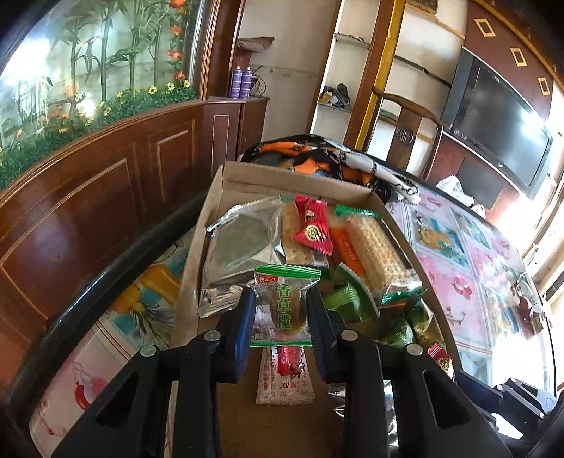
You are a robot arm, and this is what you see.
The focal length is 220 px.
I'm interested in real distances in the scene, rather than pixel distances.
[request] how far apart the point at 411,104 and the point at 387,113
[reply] Roughly 18.2 in
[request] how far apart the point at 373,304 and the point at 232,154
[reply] Roughly 55.6 in
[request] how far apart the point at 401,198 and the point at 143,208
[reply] Roughly 41.4 in
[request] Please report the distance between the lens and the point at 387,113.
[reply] Roughly 46.1 in
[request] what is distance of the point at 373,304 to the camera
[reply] Roughly 5.6 in
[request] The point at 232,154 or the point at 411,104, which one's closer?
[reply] The point at 411,104
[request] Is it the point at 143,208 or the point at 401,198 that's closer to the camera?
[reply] The point at 401,198
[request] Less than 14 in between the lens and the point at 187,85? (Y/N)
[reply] N
